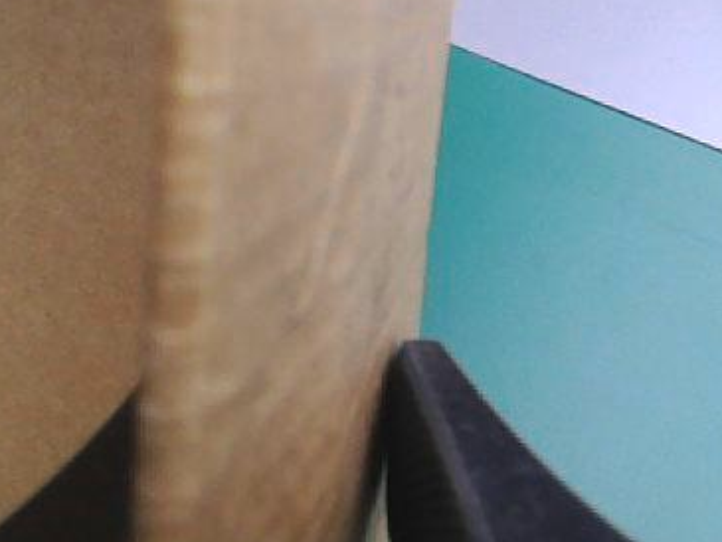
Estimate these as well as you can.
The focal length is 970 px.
Estimate depth: pixel (x=485, y=537). Tell me briefly.
Answer: Estimated at 8.2 cm.
Work out whether pixel (x=703, y=86) or pixel (x=548, y=537) is the more distant one. Answer in a sentence.
Answer: The more distant is pixel (x=703, y=86).
Would you say pixel (x=624, y=461) is behind pixel (x=224, y=408), depth-wise, from the camera's view?
Answer: yep
Tell me the distance between the camera and pixel (x=432, y=424). Answer in a sentence.
Answer: It's 10.0 cm away.
Given 70 cm, is pixel (x=683, y=228) nearer the camera than that?
Answer: yep
